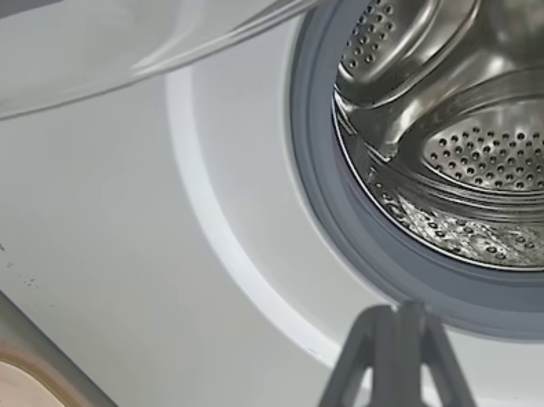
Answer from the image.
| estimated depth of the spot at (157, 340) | 0.60 meters |
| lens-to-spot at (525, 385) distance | 0.52 meters |
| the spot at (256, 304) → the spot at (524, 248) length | 0.22 meters |
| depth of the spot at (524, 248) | 0.51 meters |
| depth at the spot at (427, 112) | 0.51 meters |
